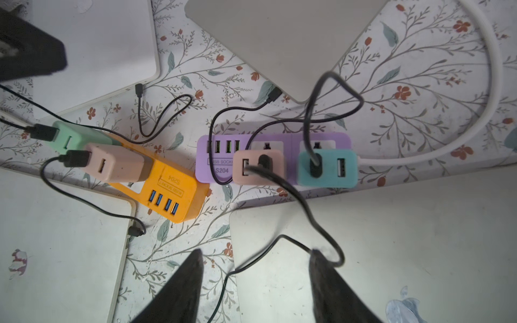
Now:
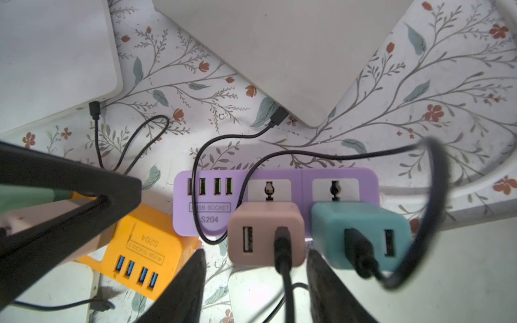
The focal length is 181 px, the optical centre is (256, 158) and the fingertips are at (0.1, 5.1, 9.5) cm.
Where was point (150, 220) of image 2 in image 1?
[175, 166]
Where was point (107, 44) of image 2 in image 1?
[150, 42]
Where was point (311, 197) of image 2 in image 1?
[298, 153]
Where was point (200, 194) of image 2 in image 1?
[215, 152]
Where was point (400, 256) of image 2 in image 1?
[348, 177]
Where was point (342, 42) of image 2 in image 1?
[326, 36]
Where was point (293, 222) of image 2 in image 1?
[276, 155]
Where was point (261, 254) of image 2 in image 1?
[254, 176]
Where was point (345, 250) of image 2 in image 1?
[310, 171]
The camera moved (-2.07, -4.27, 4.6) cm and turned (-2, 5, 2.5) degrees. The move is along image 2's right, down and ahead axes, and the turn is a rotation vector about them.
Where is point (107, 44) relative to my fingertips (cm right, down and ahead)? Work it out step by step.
Same point in image 1: (150, 42)
Lens distortion: small, but non-square pixels can throw off triangulation
Depth ~ 18.6 cm
Right of the camera ~ -15.4 cm
Down from the camera ~ -10.9 cm
Offset = (right, down, depth) - fingertips = (-15.4, -10.9, 18.6) - (0.1, 5.1, 9.5) = (-15.5, -16.0, 9.1) cm
Between the fingers? no
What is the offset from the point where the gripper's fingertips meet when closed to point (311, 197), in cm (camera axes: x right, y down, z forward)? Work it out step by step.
Same point in image 1: (298, 153)
Lens distortion: small
Without the rotation = (298, 153) rotated by (2, -5, -2.5) degrees = (281, 145)
Disparity in y = 145 - 197 = -52 px
Pixels from centre = 145 - 158 = -13 px
Depth = (focal length * move down - pixels from centre * move ahead) / disparity = (181 * (-4.27) - (-13) * 4.6) / (-52) = (-772.87 - (-59.8)) / (-52) = -713.07 / (-52) = 13.7 cm
Right of the camera ~ 4.2 cm
Down from the camera ~ 2.8 cm
Offset = (right, down, depth) - fingertips = (4.2, 2.8, 13.7) - (0.1, 5.1, 9.5) = (4.1, -2.3, 4.2) cm
Between the fingers? no
